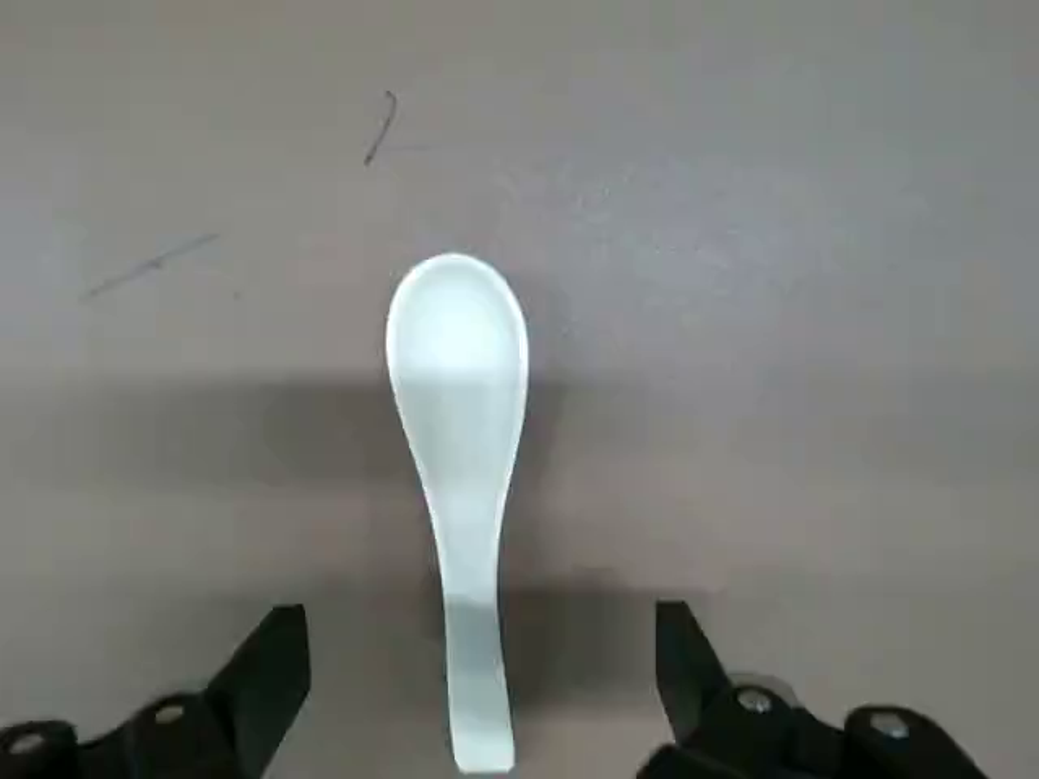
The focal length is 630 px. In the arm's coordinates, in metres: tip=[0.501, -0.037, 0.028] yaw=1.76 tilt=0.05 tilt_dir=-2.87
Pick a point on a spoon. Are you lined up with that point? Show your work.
Spoon: at (458, 440)
Where the gripper would land: (490, 588)
Error right in the image ≈ -0.007 m
Error up in the image ≈ 0.041 m
Image right, in the arm's axes = (cos(yaw), sin(yaw)) = (cos(1.76), sin(1.76)) = (-0.188, 0.982)
Image up, in the arm's axes = (-sin(yaw), cos(yaw)) = (-0.982, -0.188)
Move = error right × image right + error up × image up = -0.007 × (-0.188, 0.982) + 0.041 × (-0.982, -0.188) = (-0.039, -0.015) m
Target = tip + move = (0.501, -0.037) + (-0.039, -0.015) = (0.462, -0.052) m
Distance to move = √((-0.039)² + (-0.015)²) = 0.042 m
Lined up (within 0.02 m)? 0.042 ≥ 0.02, so no
